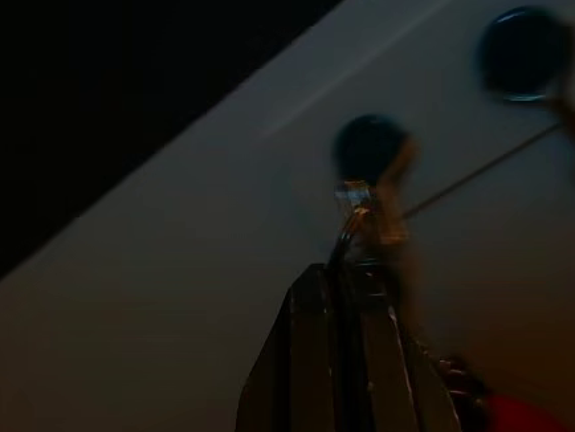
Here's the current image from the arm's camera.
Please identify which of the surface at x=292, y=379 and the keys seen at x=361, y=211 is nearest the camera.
the surface at x=292, y=379

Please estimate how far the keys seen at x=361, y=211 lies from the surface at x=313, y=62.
1.7 inches

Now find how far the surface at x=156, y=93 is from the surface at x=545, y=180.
4.5 inches

